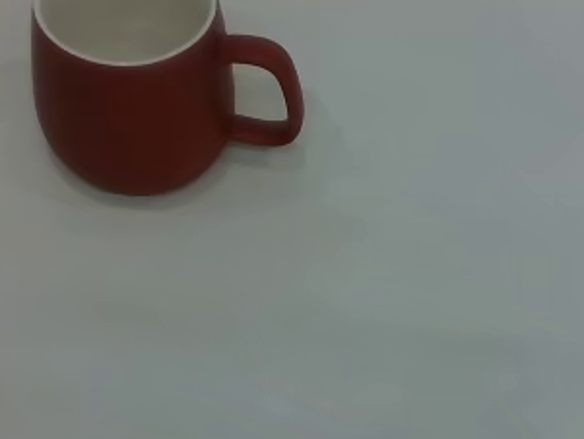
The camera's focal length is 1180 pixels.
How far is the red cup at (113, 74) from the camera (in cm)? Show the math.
Actual size ≈ 9.5 cm
Edges: (35, 106), (225, 31)
Size in pixels = sqrt((225 - 35)^2 + (106 - 31)^2) = 204 px
Distance = focal length * actual size / size in pixels = 1180 * 9.5 / 204 = 55.0 cm
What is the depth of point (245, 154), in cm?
59.2
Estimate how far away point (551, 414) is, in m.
0.527
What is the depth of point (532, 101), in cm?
62.1
